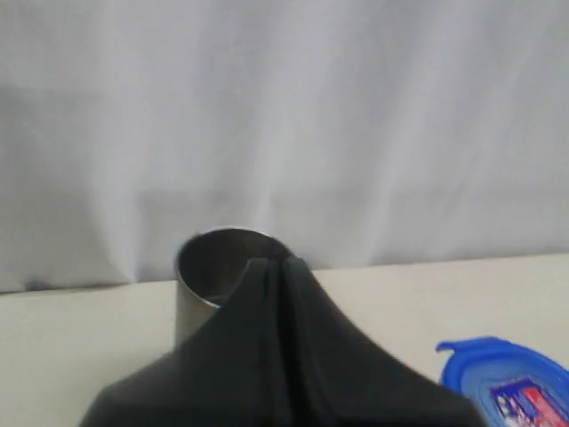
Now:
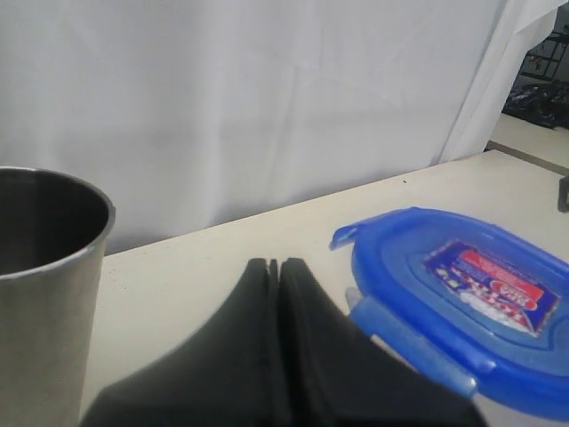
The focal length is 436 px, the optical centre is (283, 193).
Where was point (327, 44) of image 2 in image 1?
[514, 126]
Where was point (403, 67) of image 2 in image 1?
out of view
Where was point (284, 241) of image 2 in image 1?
[431, 296]
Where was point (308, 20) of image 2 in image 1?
[496, 106]
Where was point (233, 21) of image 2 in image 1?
[423, 110]
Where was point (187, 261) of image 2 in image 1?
[343, 293]
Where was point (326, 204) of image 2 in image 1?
[484, 268]
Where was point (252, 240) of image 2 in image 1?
[401, 288]
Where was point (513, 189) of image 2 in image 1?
out of view
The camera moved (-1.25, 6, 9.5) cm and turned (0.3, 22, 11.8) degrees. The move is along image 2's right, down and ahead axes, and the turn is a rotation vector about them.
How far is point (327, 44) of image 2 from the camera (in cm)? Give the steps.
Match in image 1: (514, 126)
Lens distortion: small
Without the rotation = (514, 126) rotated by (-0.3, -22, -11.8) degrees = (313, 111)
Disparity in y = 111 − 44 = 67 px
Pixels from centre = 111 − 193 = -82 px
Depth = (focal length × move down − pixels from centre × move ahead) ÷ disparity = (436 × 6 − (-82) × 9.5) ÷ 67 = (2616 − (-779)) ÷ 67 = 3395 ÷ 67 = 50.7 cm
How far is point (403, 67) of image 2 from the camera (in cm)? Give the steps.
Match in image 1: out of view, so can't triangulate
Depth ≈ 63.0 cm
